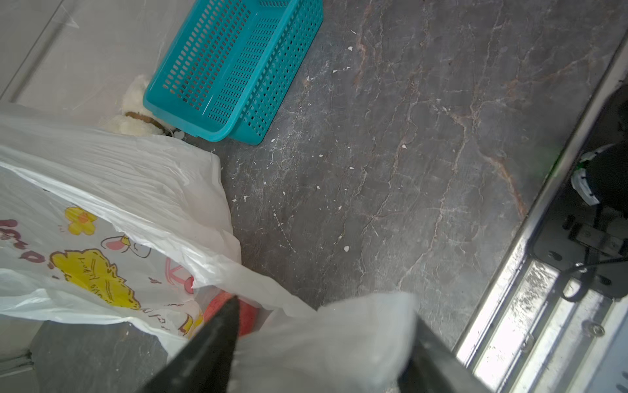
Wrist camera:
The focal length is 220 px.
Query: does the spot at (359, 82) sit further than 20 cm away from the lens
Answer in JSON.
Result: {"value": true}
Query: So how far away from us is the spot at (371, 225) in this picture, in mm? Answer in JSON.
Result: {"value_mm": 302}
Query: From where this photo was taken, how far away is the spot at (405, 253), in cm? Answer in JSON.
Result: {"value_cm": 27.8}
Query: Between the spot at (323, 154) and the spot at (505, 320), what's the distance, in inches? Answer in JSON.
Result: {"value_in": 11.3}
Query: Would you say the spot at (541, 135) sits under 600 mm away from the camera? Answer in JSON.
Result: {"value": true}
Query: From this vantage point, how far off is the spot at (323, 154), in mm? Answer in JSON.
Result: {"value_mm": 358}
